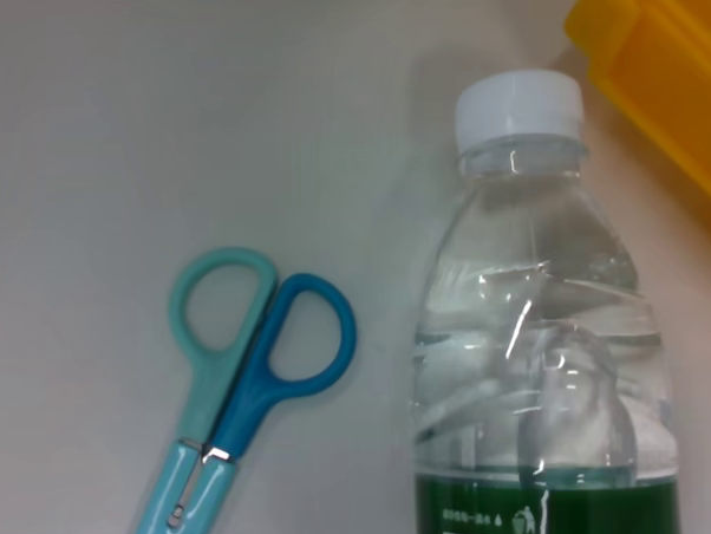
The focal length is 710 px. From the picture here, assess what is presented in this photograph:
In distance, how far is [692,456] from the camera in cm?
19.8

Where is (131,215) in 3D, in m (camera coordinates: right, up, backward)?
(-0.064, 0.015, -0.206)

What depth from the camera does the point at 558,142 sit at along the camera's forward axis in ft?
0.589

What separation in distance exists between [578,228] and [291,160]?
83 mm

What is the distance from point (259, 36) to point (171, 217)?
62 millimetres

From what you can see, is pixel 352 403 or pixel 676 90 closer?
pixel 676 90

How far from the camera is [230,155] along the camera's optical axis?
0.210 metres

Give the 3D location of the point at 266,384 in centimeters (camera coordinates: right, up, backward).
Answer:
(-2.4, -3.2, -19.6)

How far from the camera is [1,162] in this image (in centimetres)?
20.7

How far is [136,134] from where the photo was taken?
0.690 feet

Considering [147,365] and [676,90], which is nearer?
[676,90]

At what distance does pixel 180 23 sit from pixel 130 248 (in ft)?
0.231

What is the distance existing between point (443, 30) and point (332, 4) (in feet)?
0.114

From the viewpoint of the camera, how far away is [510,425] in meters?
0.156

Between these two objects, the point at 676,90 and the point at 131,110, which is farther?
the point at 131,110

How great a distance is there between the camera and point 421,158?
0.212m

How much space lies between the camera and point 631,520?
0.149 meters

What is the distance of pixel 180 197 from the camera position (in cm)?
20.7

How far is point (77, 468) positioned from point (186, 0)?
139mm

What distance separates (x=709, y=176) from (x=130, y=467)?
0.550 ft

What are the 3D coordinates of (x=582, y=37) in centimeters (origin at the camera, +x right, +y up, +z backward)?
(5.7, 5.7, -18.0)
